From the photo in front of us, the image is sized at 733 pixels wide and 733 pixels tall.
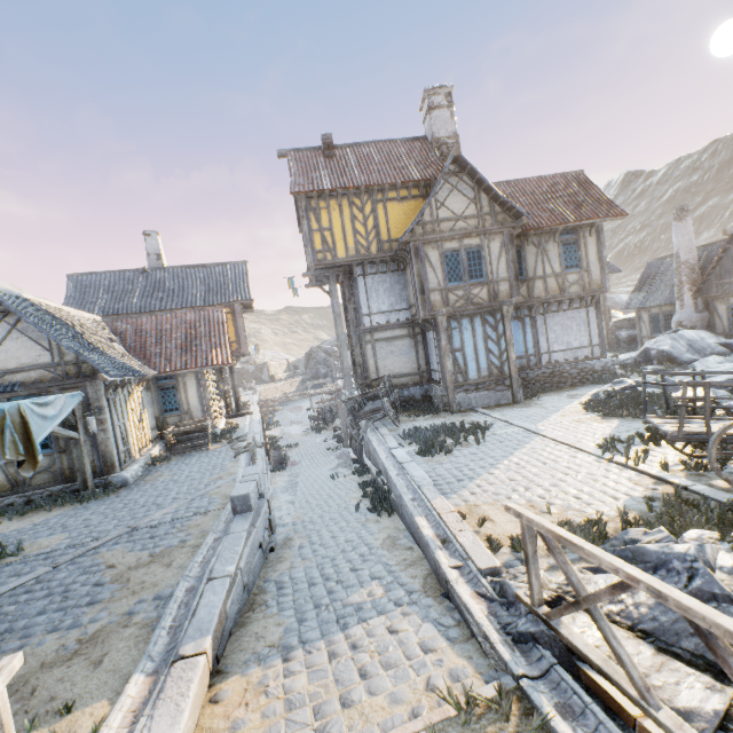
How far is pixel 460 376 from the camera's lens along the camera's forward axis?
1507cm

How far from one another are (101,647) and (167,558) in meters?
2.00

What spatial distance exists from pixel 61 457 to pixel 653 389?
1898 centimetres

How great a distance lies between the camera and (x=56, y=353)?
37.1ft

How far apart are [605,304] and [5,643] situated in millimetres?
33235

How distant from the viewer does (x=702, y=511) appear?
5164 mm

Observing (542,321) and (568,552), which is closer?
(568,552)

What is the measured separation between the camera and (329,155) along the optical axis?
56.2 feet

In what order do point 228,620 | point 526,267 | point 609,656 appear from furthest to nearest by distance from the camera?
point 526,267, point 228,620, point 609,656

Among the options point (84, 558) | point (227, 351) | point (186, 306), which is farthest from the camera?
point (186, 306)

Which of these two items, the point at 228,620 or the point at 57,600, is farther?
the point at 57,600

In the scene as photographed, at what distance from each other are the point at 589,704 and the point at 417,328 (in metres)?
14.9

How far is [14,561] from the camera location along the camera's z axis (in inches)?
288

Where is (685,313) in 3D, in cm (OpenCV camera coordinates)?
(1731, -289, 1989)

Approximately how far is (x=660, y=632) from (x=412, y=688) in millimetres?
2388

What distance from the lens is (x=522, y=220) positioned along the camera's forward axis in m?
14.1

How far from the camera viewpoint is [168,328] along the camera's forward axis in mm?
17750

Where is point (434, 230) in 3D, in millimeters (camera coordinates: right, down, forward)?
(2703, -5384, 14539)

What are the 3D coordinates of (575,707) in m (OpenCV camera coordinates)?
(1.64, 2.67, 2.87)

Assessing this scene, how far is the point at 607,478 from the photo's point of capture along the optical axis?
7000mm

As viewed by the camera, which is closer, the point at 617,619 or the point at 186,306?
the point at 617,619

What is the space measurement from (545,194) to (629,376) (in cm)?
908

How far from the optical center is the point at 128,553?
6914 millimetres
